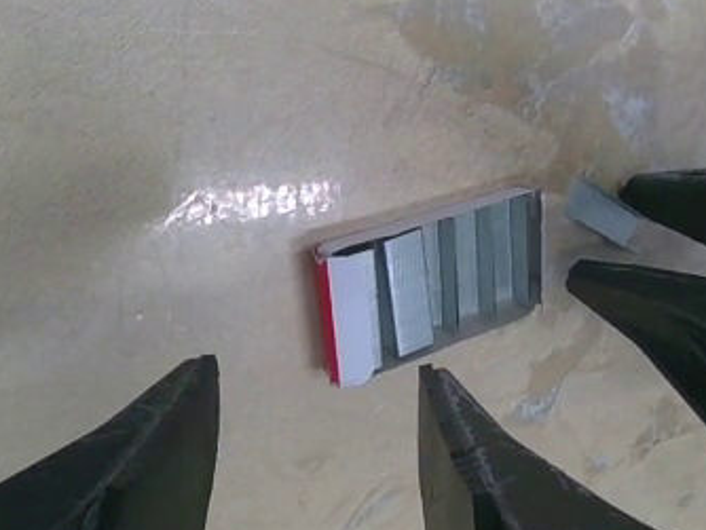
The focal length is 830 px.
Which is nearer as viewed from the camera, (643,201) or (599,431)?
(643,201)

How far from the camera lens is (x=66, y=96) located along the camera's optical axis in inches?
6.79

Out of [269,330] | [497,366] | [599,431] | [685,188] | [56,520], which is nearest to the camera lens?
[56,520]

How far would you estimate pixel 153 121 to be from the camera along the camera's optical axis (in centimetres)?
18.4

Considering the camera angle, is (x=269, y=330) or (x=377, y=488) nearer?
(x=269, y=330)

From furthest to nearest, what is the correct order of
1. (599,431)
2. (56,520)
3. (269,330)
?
(599,431) > (269,330) > (56,520)

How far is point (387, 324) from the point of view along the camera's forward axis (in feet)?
0.736

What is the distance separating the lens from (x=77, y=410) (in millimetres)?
197

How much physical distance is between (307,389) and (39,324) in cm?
7.5

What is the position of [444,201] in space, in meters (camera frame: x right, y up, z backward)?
(0.026, 0.018, -0.234)

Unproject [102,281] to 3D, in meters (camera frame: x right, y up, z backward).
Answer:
(-0.057, -0.004, -0.189)

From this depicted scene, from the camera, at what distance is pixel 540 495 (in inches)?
3.43

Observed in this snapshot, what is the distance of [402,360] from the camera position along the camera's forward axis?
0.231m

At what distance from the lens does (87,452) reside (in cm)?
9.9

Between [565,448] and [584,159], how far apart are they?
0.106 meters

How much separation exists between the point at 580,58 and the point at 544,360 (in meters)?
0.098

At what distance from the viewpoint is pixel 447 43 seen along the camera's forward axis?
215 millimetres

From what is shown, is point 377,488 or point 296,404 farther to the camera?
point 377,488

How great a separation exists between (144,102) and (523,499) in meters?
0.129

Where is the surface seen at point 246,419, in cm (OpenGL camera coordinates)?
(-2.8, -4.1, -22.2)

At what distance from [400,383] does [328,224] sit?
0.058 meters

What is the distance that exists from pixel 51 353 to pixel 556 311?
15.8 cm

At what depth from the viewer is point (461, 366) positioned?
0.840 ft
